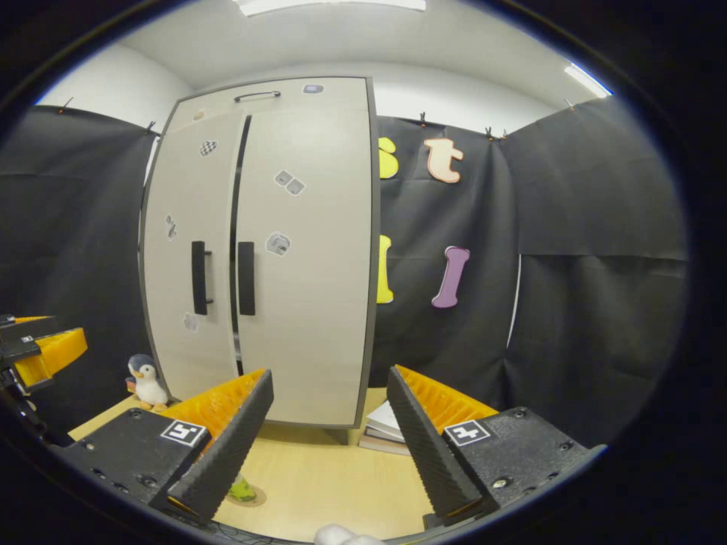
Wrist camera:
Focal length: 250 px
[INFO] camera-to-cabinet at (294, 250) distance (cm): 39.8
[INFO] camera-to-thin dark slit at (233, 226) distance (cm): 39.1
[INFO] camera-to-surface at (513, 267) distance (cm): 103.5
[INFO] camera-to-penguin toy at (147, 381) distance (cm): 41.7
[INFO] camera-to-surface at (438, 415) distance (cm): 8.9
